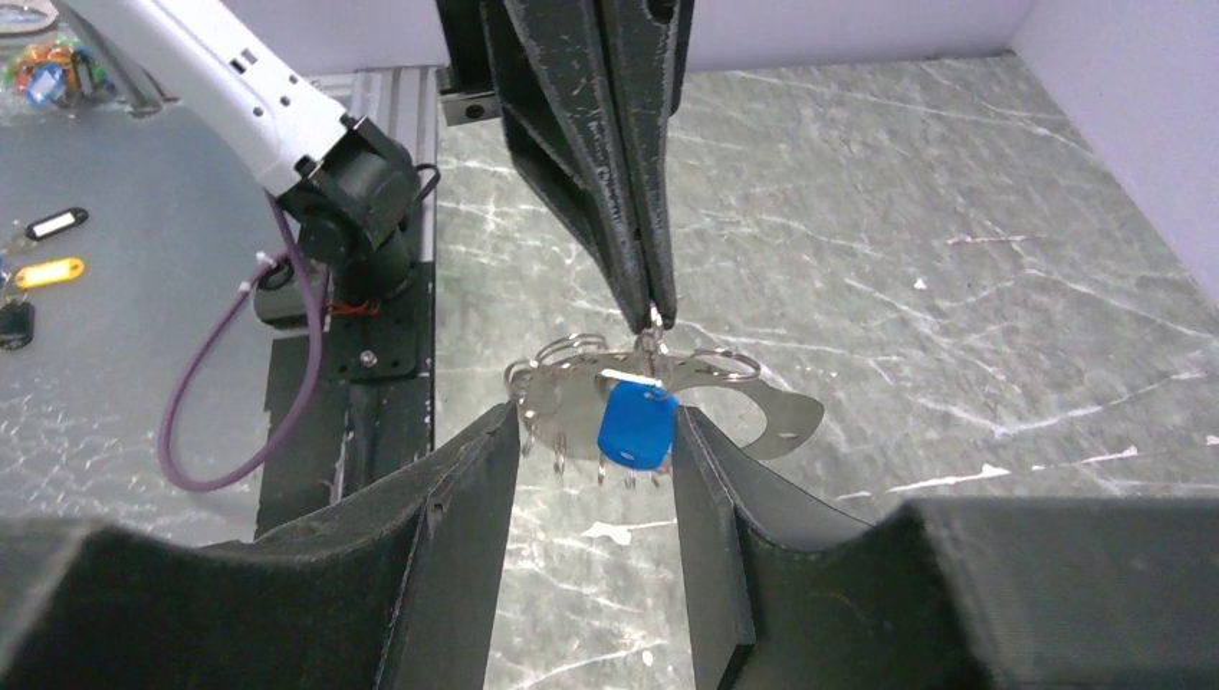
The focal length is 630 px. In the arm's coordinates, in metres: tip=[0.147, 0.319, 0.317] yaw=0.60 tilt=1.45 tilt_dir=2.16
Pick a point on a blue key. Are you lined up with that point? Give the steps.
Blue key: at (641, 408)
Spot straight below the gripper: (594, 628)
Gap right in the picture ≈ 0.013 m
Gap up in the picture ≈ 0.017 m
Picture right, in the arm's axes = (cos(yaw), sin(yaw)) = (cos(0.60), sin(0.60)) = (0.825, 0.565)
Picture up, in the arm's axes = (-sin(yaw), cos(yaw)) = (-0.565, 0.825)
Move = gap right * picture right + gap up * picture up = 0.013 * (0.825, 0.565) + 0.017 * (-0.565, 0.825) = (0.001, 0.021) m
Goal = tip + move = (0.147, 0.319) + (0.001, 0.021) = (0.148, 0.340) m
Length of the move = sqrt(0.001^2 + 0.021^2) = 0.021 m
Lined up (within 0.02 m)? 0.021 >= 0.02, so no
